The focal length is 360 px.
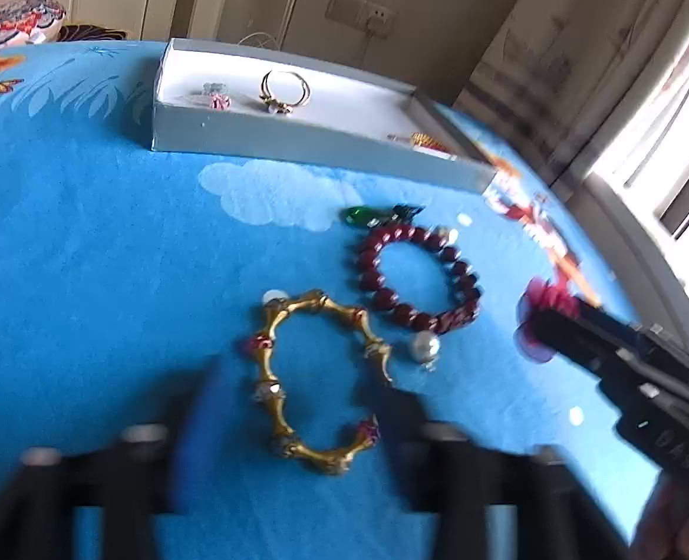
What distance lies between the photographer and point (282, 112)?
0.271 metres

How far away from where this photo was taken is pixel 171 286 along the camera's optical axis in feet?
0.451

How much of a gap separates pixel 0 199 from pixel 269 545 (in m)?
0.201

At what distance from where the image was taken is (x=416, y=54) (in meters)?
0.849

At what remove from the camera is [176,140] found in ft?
0.611

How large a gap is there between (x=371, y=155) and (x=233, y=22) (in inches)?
31.63

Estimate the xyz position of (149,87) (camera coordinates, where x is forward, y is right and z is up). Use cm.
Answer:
(23.6, -15.5, 16.0)

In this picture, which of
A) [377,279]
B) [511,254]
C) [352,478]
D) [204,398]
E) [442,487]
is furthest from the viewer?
[511,254]

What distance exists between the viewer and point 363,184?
247 mm

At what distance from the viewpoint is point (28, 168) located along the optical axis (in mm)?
139

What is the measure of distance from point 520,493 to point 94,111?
0.303 meters

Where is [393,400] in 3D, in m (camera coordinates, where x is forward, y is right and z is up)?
(0.097, 0.014, -0.033)

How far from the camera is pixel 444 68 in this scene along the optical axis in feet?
2.894

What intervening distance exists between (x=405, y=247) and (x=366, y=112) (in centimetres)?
19.4

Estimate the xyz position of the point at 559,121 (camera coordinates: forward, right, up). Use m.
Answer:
(0.611, 0.460, 0.321)

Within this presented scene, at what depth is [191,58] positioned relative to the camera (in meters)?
0.271

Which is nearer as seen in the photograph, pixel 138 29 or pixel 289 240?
pixel 289 240

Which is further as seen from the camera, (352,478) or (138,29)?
(138,29)

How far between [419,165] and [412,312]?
0.145 m

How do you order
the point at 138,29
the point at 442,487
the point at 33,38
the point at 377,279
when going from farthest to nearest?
the point at 138,29 > the point at 33,38 > the point at 377,279 > the point at 442,487

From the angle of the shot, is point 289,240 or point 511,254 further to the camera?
point 511,254

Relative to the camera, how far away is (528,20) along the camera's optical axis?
1.822ft

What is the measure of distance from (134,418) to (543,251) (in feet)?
1.129
